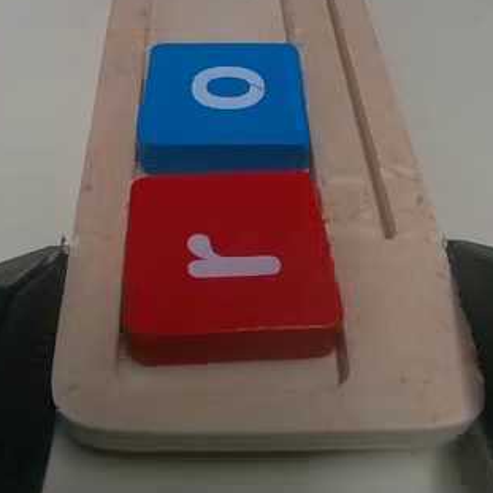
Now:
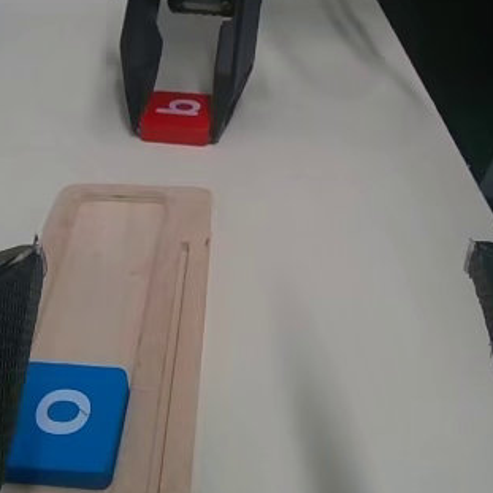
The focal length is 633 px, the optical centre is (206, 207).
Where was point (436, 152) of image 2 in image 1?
out of view
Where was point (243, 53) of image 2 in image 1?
out of view
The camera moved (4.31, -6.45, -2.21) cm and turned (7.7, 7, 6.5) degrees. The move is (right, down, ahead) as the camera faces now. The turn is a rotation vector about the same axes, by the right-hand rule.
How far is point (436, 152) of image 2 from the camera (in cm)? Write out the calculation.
In image 1: out of view, so can't triangulate
Estimated depth ~ 27.3 cm
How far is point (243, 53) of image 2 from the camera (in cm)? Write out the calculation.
In image 1: out of view, so can't triangulate
Estimated depth ~ 27.3 cm
